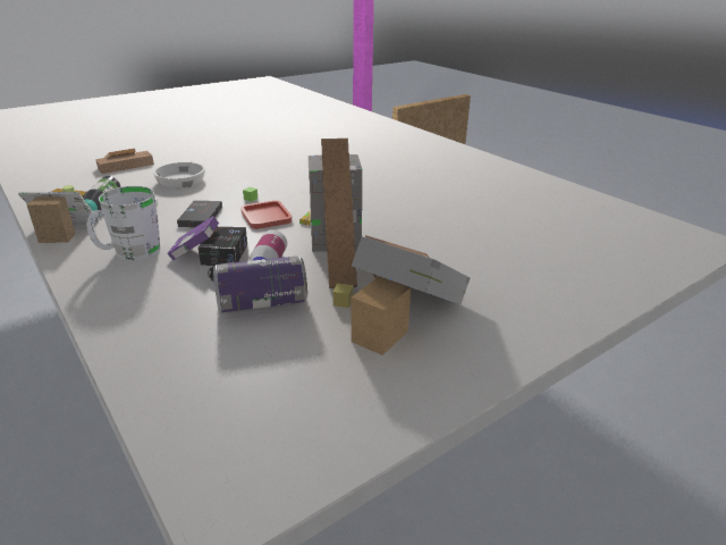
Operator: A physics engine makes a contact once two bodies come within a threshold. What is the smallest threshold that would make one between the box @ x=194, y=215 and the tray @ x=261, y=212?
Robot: 42 mm.
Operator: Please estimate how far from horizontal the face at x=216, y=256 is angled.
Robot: 90 degrees.
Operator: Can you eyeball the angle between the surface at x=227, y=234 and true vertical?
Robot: 90 degrees.
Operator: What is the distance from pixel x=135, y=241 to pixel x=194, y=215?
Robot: 159 mm.
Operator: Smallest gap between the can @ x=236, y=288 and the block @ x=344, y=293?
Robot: 35 mm.
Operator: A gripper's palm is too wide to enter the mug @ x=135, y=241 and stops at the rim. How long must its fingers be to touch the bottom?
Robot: 94 mm.
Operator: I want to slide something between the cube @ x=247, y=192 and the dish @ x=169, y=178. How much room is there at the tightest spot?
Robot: 125 mm.
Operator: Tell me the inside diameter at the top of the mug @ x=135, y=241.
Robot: 79 mm.
